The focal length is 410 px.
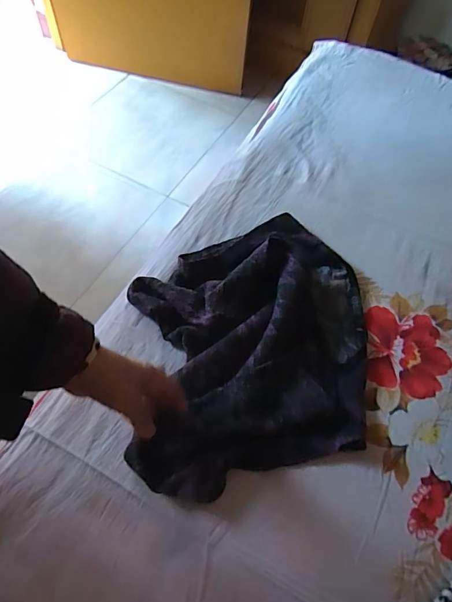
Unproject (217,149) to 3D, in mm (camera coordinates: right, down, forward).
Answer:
(-29, -520, 1401)

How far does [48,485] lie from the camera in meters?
0.449

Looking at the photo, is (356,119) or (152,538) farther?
(356,119)

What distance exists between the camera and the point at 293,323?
1.674 feet

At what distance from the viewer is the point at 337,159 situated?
70.9 cm

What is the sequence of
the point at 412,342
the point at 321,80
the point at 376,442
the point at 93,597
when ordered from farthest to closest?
the point at 321,80 > the point at 412,342 > the point at 376,442 > the point at 93,597

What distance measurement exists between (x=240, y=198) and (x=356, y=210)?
0.621ft

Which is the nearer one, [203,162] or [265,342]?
[265,342]

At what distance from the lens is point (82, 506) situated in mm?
439

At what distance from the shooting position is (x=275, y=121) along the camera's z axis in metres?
0.767

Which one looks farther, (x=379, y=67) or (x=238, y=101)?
(x=238, y=101)

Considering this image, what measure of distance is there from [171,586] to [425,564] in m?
0.259

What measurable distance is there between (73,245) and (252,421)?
944 mm

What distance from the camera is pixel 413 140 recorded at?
734 mm

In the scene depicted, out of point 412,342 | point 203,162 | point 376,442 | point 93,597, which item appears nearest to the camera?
point 93,597

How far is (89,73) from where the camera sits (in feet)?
5.359

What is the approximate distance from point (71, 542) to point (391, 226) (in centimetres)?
59.8

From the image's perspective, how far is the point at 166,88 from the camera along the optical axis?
1.599 m

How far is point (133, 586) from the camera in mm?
404

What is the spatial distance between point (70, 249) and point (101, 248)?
0.089 metres

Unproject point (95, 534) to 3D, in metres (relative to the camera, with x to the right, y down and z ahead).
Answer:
(-0.136, 0.244, 0.425)

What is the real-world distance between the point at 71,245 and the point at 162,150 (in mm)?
498

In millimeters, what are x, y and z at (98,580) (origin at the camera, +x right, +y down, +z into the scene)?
(-127, 279, 406)
